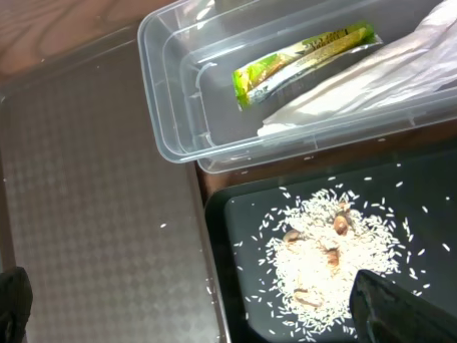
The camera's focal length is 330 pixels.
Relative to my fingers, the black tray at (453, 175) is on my right.
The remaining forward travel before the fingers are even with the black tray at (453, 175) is 7.3 in.
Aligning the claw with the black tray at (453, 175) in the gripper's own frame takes 9.0 in right and 1.6 in down.
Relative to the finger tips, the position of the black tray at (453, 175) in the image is higher.
